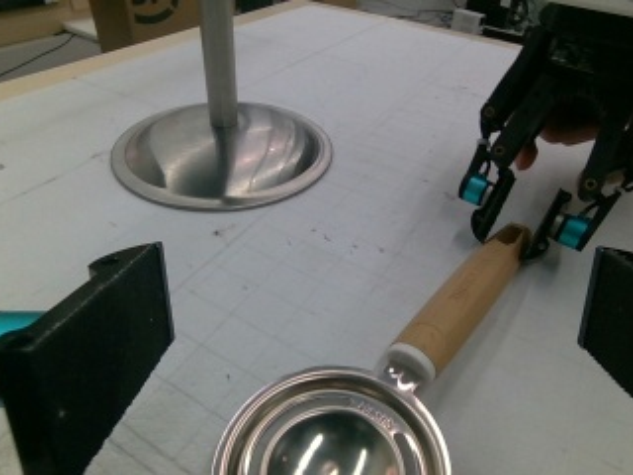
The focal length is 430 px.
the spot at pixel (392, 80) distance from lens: 43 cm
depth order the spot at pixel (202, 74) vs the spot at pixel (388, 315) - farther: The spot at pixel (202, 74)
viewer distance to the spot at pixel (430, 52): 51 cm
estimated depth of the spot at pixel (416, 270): 22 cm
